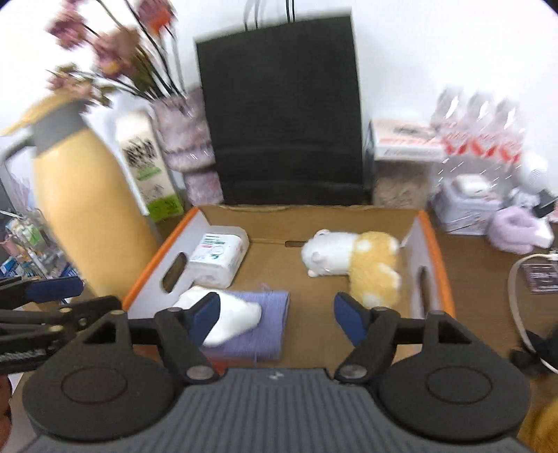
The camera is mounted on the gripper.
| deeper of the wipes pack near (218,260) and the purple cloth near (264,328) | The wipes pack |
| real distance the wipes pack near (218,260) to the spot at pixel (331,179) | 8.3 inches |
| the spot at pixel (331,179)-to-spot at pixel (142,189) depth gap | 2.6 inches |
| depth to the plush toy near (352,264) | 11.4 inches |
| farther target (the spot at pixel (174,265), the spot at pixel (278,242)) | The spot at pixel (278,242) |
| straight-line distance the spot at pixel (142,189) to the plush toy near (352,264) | 16.2 inches |
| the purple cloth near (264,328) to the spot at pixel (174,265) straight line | 5.8 inches |
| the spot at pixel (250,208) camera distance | 14.6 inches |
